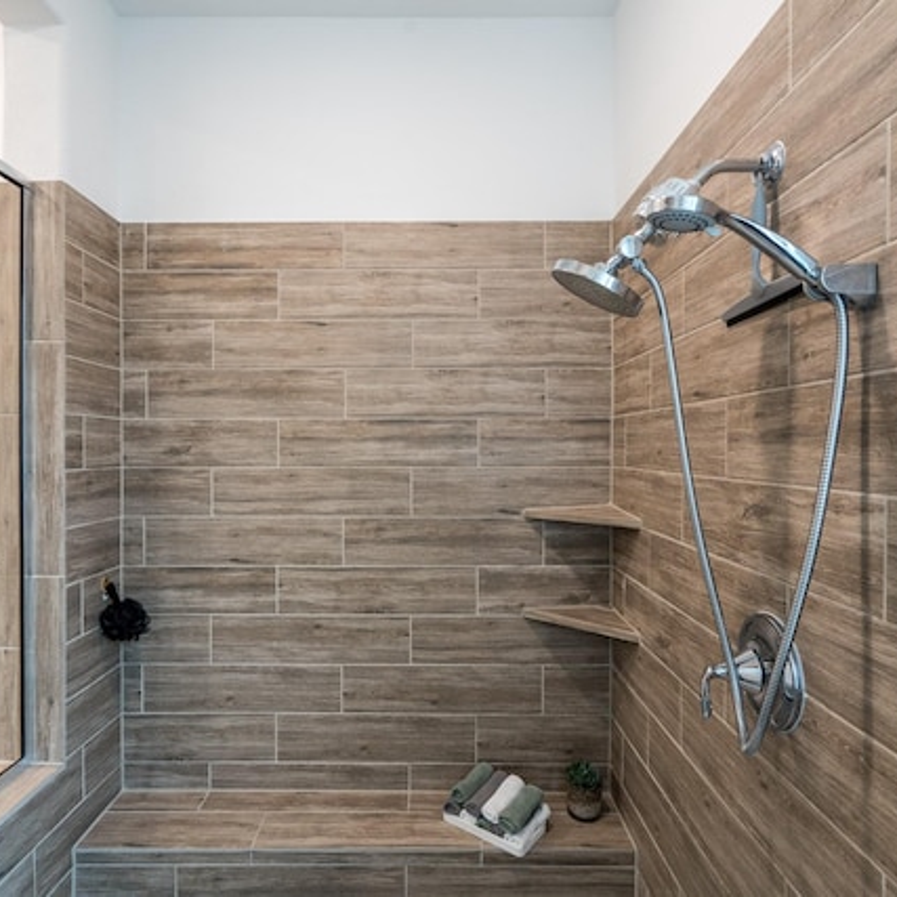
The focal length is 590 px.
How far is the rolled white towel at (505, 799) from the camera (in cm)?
159.8
